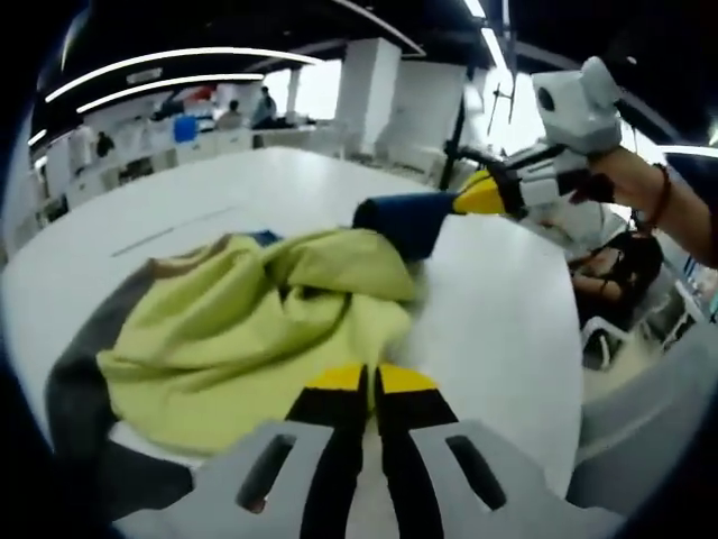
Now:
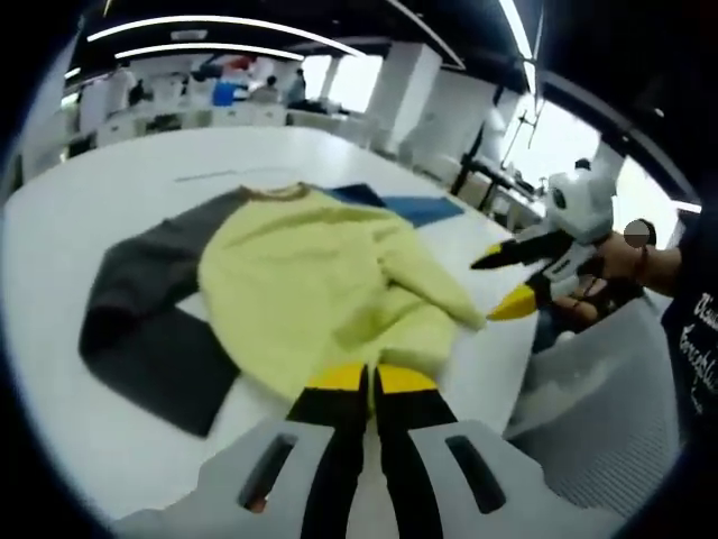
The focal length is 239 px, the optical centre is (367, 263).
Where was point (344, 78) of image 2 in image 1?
[307, 88]
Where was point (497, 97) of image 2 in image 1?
[470, 76]
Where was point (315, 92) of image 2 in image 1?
[283, 108]
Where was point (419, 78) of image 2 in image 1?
[381, 73]
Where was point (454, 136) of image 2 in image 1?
[430, 125]
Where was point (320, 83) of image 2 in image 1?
[285, 98]
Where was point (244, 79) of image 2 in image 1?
[208, 109]
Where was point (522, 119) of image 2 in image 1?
[496, 93]
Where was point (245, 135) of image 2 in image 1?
[197, 172]
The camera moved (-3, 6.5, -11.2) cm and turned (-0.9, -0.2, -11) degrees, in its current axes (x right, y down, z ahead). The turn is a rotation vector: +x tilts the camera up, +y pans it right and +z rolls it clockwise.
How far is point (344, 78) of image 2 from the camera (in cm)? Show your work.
In image 1: (307, 88)
Lens distortion: too large to triangulate
Estimated depth ≈ 440.4 cm
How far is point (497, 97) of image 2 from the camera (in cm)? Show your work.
In image 1: (470, 76)
Lens distortion: too large to triangulate
Estimated depth ≈ 68.7 cm
